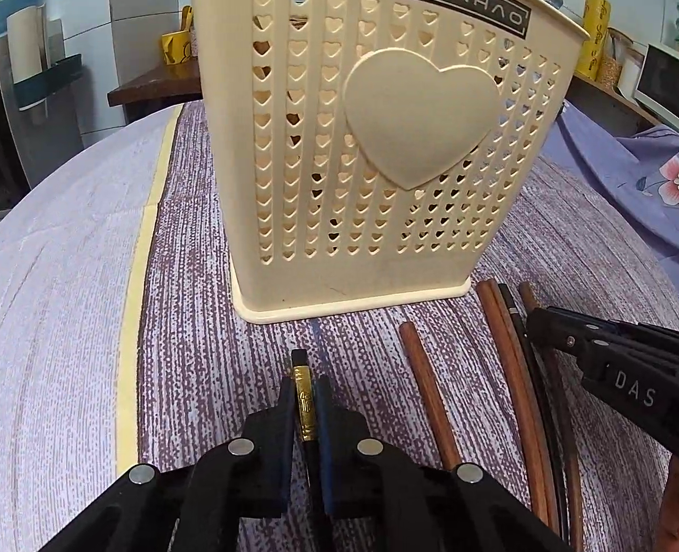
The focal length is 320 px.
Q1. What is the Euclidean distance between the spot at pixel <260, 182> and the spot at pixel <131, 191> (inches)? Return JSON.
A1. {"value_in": 7.2}

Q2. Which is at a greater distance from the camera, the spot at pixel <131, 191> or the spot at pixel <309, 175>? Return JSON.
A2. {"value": "spot at pixel <131, 191>"}

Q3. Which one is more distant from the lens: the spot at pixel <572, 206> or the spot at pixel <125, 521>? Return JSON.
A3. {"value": "spot at pixel <572, 206>"}

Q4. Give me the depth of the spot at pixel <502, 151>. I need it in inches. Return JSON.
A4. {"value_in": 4.3}

